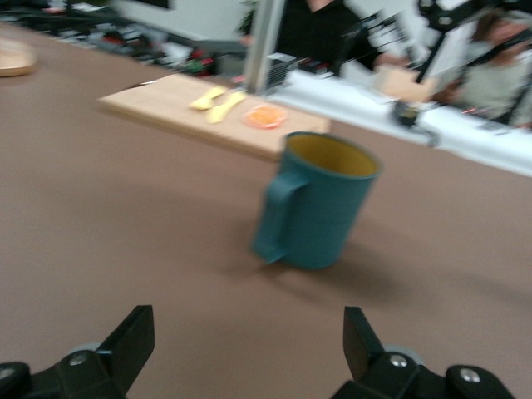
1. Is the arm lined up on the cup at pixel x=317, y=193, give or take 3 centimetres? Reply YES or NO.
NO.
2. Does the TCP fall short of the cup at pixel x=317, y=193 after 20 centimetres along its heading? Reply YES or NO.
NO.
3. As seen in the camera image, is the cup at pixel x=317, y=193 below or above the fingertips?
Above.
